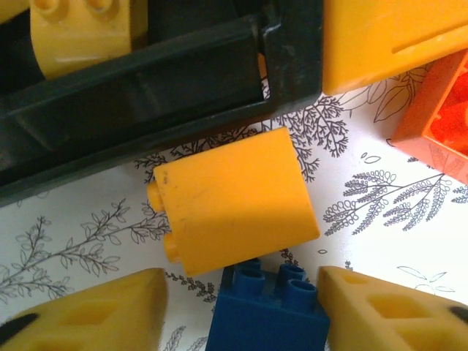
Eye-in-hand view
Would the yellow brick at pixel column 234, row 208 turn out too wide for fingers spreading to 2 cm? Yes or no?
yes
In the image, is the blue brick at pixel column 266, row 321 down or up with respect to the yellow brick at pixel column 234, row 208?
down
